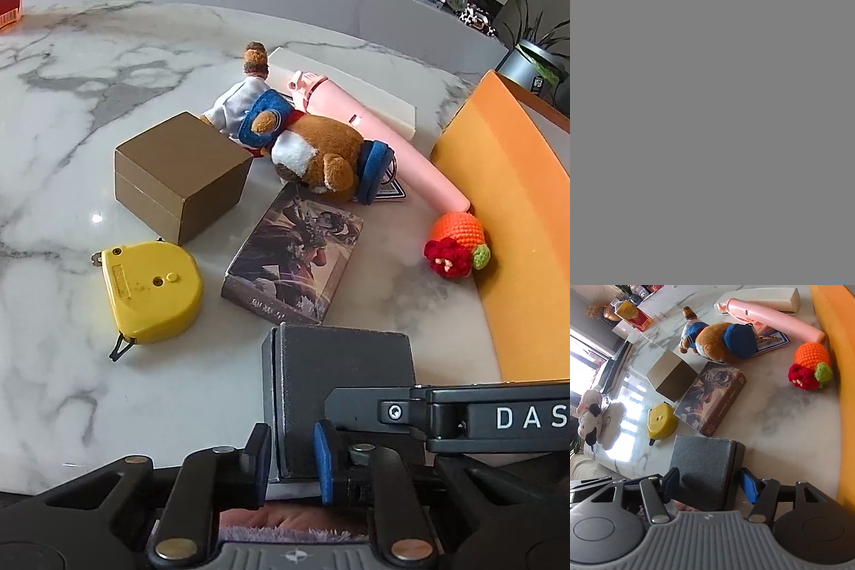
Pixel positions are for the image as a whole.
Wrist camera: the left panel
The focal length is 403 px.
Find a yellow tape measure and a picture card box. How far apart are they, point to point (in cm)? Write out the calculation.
Yellow tape measure: pixel (152, 293), depth ≈ 18.6 cm
Picture card box: pixel (295, 261), depth ≈ 21.4 cm
Difference across the image ≈ 7.2 cm
Depth difference = 21.4 - 18.6 = 2.8 cm
Total distance = √(difference across the image² + depth difference²) = √(7.2² + 2.8²) = 7.7 cm
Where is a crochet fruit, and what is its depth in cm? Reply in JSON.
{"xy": [458, 244], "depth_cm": 25.6}
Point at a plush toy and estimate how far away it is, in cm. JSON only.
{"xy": [311, 148], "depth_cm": 21.8}
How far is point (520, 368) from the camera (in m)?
0.241
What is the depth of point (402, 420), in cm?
12.9
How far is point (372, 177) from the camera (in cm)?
23.0
